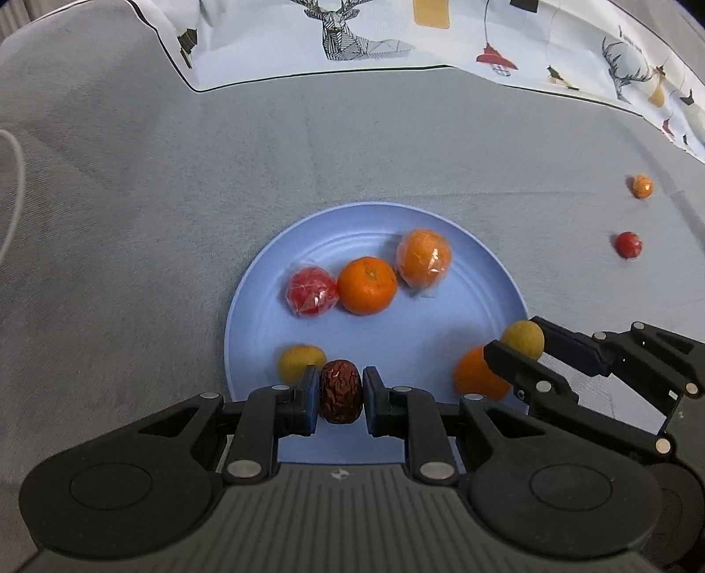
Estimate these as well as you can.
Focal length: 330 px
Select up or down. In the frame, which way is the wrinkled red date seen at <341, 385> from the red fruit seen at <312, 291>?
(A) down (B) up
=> A
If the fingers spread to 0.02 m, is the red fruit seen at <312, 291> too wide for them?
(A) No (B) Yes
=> B
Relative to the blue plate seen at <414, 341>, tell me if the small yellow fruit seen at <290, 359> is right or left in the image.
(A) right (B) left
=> B
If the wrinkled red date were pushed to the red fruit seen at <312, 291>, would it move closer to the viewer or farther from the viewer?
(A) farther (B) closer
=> A
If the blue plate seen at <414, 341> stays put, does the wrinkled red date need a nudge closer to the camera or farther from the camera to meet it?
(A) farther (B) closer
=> A
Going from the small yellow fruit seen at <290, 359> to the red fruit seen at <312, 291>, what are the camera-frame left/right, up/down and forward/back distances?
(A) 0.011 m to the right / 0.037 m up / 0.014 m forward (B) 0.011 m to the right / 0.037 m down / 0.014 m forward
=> A
